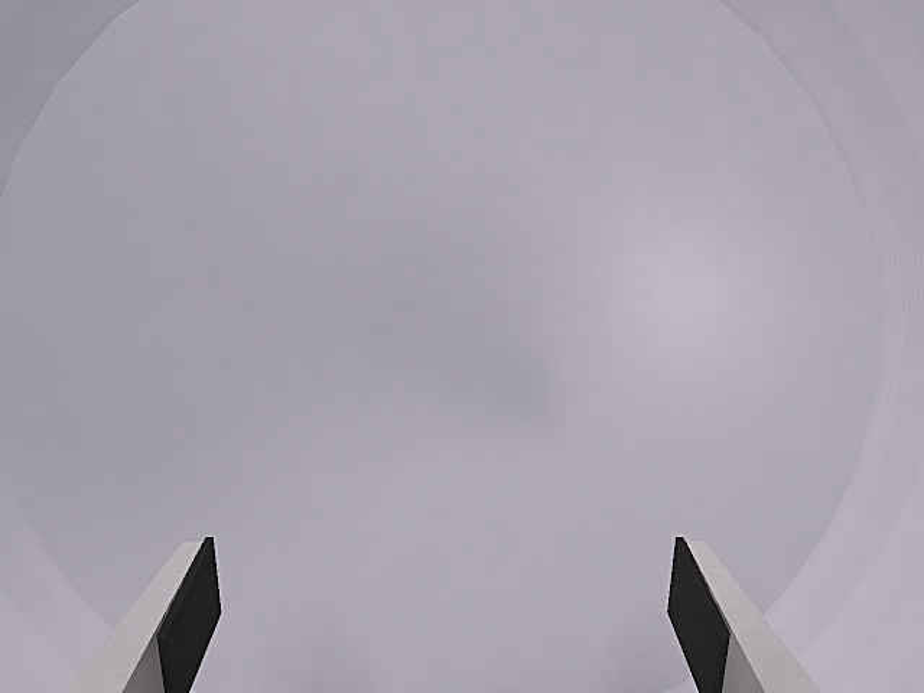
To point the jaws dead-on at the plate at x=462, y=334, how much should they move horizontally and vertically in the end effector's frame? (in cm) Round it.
0 cm right, then 2 cm up
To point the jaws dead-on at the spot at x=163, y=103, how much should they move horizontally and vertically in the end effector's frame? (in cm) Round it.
4 cm left, then 6 cm up
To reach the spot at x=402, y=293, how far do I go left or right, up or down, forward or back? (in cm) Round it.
1 cm left, then 3 cm up, then 4 cm forward
